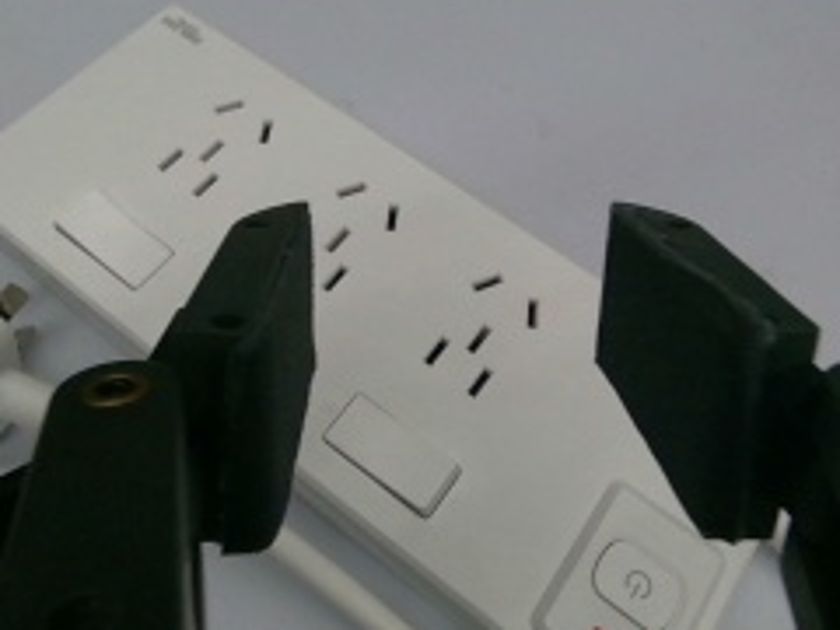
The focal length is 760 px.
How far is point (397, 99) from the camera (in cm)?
25.0
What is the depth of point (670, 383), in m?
0.094
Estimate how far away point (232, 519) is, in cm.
8.0
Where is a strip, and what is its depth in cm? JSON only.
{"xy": [400, 295], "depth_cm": 18.9}
